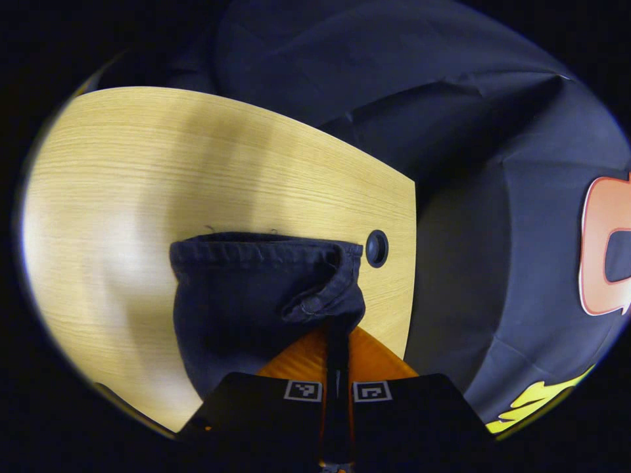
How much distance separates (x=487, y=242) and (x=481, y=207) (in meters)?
0.056

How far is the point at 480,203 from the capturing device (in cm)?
22.1

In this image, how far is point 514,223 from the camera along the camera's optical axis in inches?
6.90

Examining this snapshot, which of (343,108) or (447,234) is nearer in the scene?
(447,234)

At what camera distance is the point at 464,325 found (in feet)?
0.729

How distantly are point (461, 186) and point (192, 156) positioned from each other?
33.2 cm

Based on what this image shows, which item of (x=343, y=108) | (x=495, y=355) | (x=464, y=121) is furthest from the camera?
(x=343, y=108)

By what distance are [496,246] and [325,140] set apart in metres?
0.263

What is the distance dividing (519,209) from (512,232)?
1.39 inches

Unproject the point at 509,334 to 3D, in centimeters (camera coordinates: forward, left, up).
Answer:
(15.5, -24.7, -14.6)

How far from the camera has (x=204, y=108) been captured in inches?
5.03

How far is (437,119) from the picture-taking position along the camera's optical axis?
24.2 cm

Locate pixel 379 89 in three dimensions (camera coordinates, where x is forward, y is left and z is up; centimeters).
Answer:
(27.6, -10.2, 30.1)

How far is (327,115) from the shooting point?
14.39 inches

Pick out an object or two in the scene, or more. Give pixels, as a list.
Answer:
- wooden table (121, 171)

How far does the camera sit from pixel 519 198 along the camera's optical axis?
16.7 cm

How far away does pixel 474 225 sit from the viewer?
0.753 ft

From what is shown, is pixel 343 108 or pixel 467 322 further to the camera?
pixel 343 108
